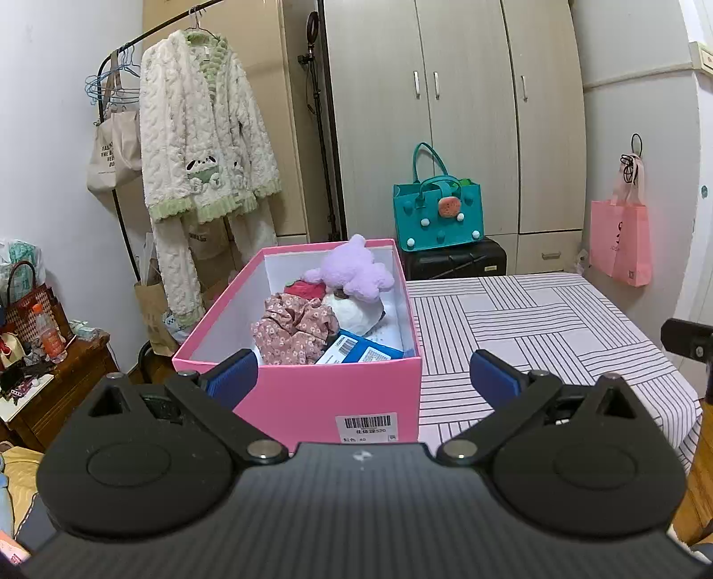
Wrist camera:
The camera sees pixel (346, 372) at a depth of 0.227 m.
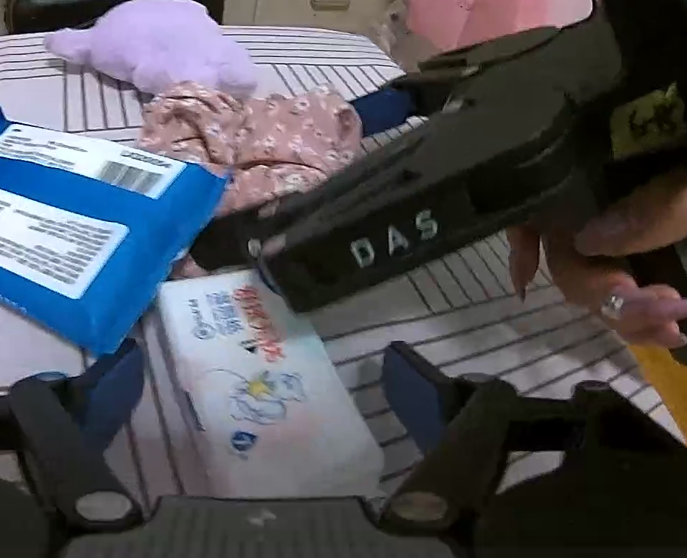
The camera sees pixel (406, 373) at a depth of 0.133 m.
